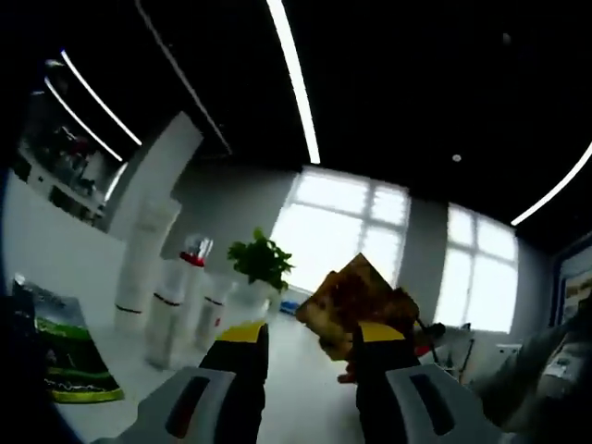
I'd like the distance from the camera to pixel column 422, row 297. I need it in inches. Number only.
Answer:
82
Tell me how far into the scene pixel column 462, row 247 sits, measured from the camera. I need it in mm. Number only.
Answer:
2184
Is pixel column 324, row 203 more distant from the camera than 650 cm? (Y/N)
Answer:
N
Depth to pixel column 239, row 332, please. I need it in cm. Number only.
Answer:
9
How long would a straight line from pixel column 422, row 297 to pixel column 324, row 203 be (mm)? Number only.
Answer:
1866
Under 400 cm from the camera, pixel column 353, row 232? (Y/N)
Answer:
Y
